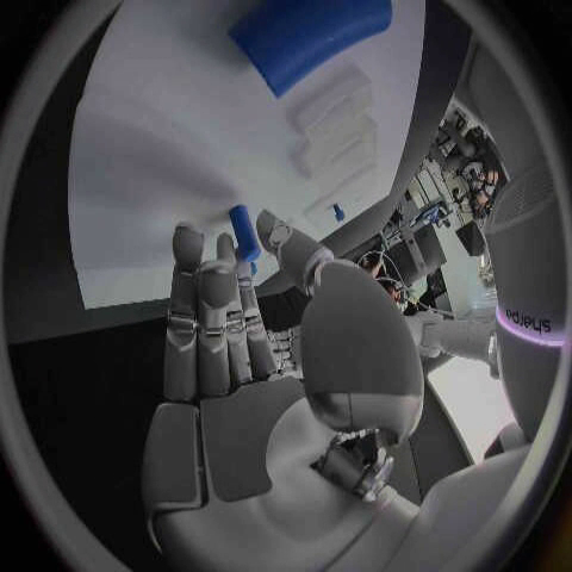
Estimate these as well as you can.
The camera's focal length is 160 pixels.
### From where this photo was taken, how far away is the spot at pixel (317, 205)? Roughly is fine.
0.20 meters.

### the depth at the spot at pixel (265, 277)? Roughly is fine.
0.41 meters.

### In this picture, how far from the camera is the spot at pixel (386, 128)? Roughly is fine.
0.11 meters.

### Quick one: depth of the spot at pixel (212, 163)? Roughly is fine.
0.09 meters.

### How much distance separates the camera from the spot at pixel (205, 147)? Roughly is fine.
0.08 meters.

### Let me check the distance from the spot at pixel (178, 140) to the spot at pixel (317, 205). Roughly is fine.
0.18 meters.

